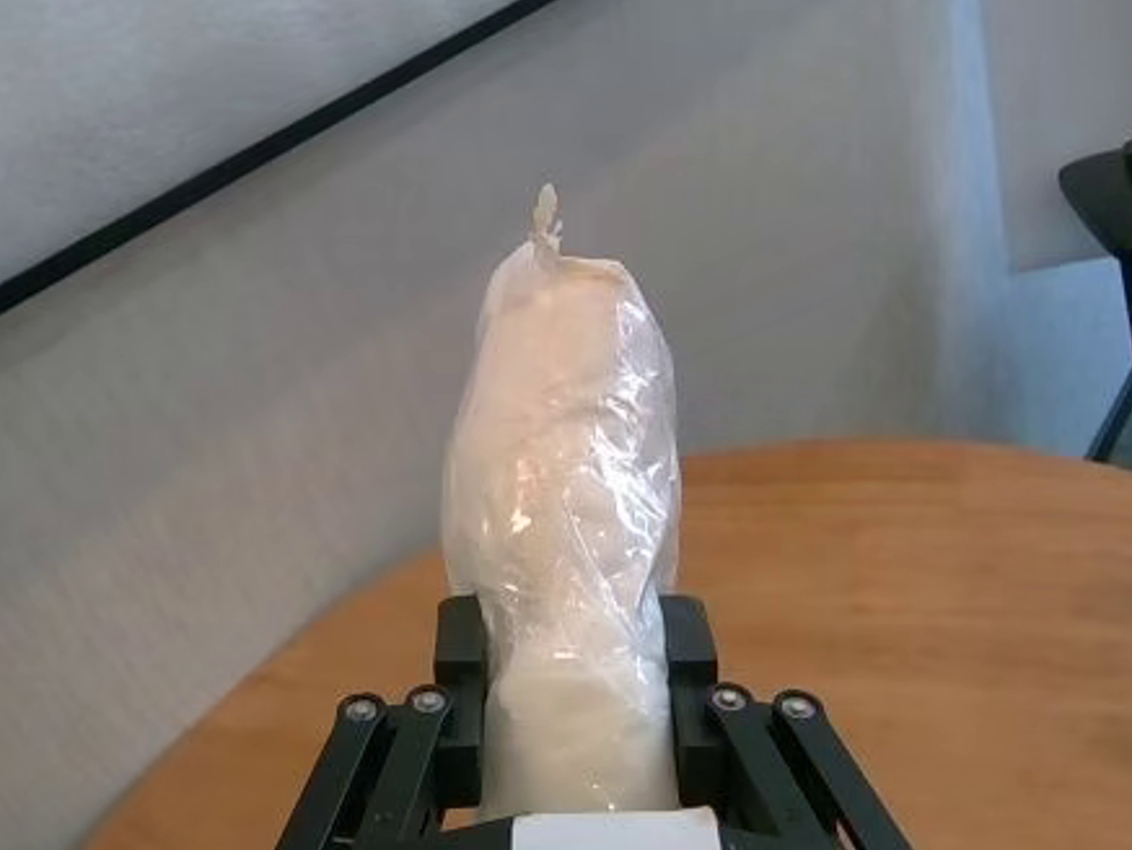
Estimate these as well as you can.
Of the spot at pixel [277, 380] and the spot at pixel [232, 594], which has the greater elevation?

spot at pixel [277, 380]

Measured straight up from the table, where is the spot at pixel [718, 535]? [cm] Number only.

0.0

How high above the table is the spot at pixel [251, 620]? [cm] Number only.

2.4

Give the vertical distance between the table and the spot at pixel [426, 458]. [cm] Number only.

3.1

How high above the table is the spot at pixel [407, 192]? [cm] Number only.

18.1

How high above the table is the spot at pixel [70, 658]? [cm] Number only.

7.5

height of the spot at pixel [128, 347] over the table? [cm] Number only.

18.9

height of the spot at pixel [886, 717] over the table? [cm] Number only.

0.0

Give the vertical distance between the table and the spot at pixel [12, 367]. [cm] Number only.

21.0

